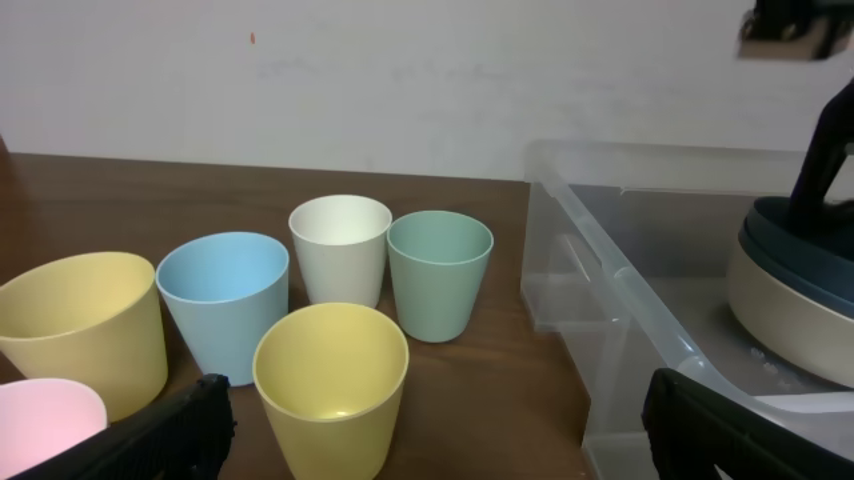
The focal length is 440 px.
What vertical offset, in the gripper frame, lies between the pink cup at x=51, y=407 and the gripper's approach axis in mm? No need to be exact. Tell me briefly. 78 mm down in the tool frame.
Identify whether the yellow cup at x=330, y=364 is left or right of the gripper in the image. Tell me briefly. Hmm, left.
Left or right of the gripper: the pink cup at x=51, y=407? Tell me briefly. Hmm, left.
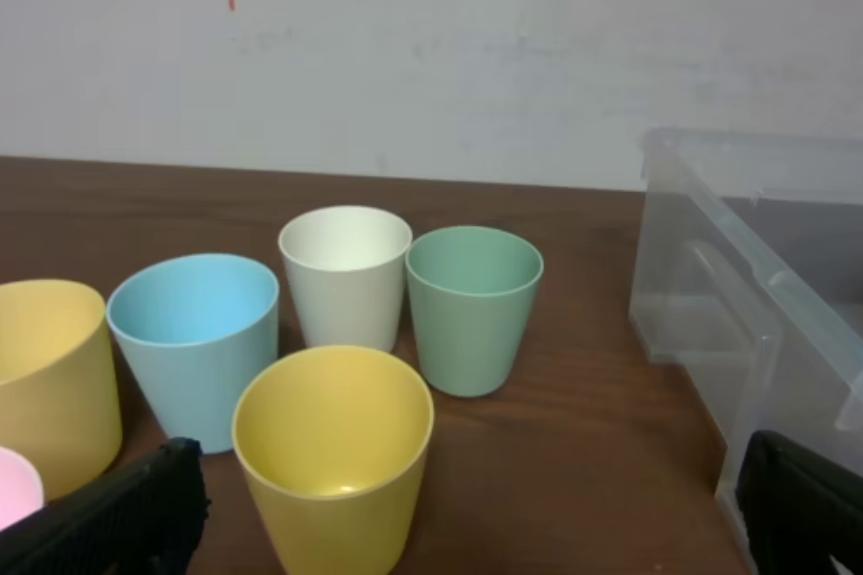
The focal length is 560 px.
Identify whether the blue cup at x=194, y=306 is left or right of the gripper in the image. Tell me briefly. Hmm, left.
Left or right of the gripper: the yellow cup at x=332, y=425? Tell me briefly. Hmm, left.
